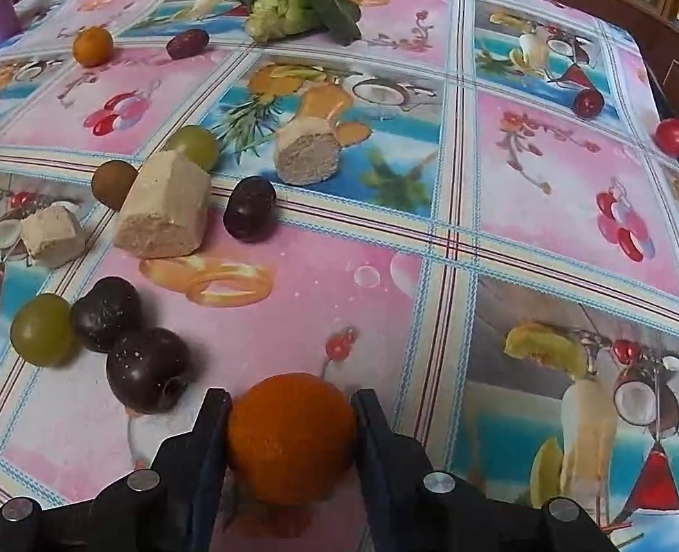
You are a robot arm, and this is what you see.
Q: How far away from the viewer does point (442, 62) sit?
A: about 10.5 inches
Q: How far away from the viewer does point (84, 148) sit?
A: about 7.6 inches
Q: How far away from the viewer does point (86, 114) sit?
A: about 8.4 inches
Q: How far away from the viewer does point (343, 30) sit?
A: about 10.4 inches
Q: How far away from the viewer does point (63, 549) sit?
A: about 2.1 inches
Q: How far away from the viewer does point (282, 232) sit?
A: about 6.6 inches
